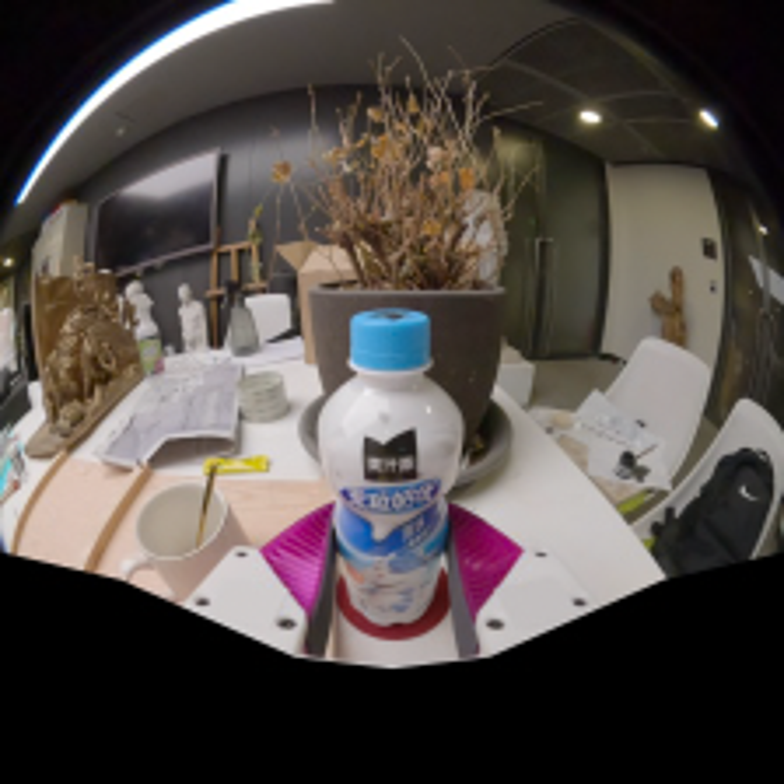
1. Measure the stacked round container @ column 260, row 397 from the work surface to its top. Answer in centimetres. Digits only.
5.2
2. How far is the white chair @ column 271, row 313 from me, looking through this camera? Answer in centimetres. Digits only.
154.3
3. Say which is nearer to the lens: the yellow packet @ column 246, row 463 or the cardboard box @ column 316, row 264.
yellow packet
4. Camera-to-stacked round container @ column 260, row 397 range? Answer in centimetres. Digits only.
43.3
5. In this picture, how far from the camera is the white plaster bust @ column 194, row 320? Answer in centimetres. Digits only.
183.5
